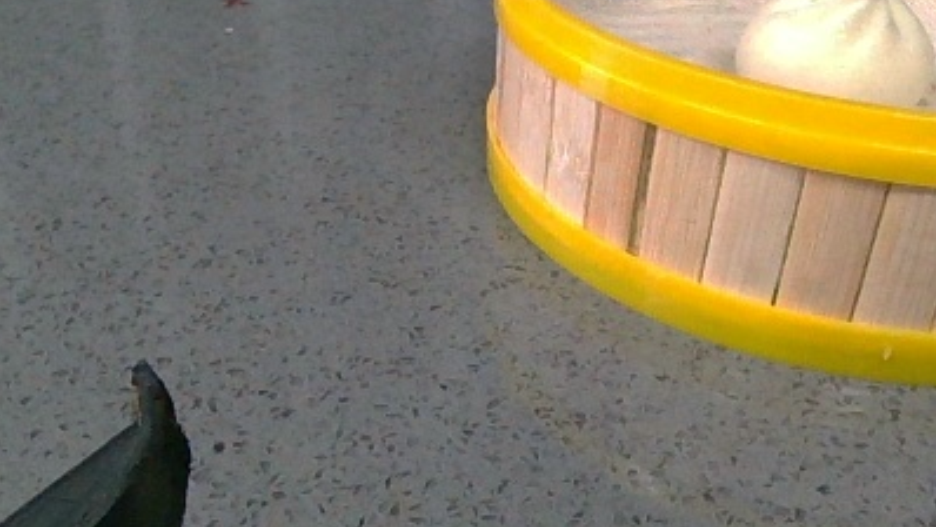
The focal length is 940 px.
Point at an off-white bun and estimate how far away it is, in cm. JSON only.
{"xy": [845, 36], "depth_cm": 26.7}
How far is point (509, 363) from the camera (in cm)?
22.4
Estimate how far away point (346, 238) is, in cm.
26.8
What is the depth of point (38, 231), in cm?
26.4
